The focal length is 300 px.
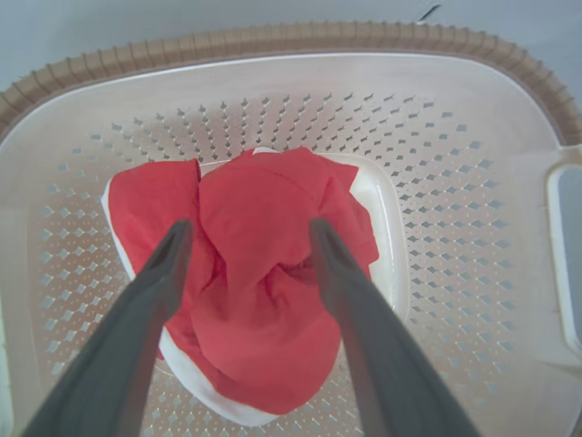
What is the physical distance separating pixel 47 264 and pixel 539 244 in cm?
28.8

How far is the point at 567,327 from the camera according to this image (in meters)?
0.182

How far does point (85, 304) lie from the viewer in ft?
0.566

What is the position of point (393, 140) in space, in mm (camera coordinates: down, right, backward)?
(-61, 79, -242)

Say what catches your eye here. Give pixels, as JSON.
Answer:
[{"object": "clothes", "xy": [260, 201]}]

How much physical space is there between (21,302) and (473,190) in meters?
0.288

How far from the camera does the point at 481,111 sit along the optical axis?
18.5cm

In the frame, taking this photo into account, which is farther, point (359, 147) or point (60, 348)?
point (359, 147)

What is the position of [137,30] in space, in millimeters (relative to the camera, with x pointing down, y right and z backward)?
(-117, -94, -169)

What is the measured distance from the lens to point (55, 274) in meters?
0.153

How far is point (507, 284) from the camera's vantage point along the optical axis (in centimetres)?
21.6

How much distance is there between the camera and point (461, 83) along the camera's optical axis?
0.552 ft

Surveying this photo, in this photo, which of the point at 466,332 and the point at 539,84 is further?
the point at 466,332

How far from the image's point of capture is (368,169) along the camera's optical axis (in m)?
0.291

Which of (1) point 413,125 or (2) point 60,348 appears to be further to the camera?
(1) point 413,125

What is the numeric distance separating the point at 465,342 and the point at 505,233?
9.1cm

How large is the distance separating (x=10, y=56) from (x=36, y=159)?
0.363 ft

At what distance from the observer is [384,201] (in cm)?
30.8
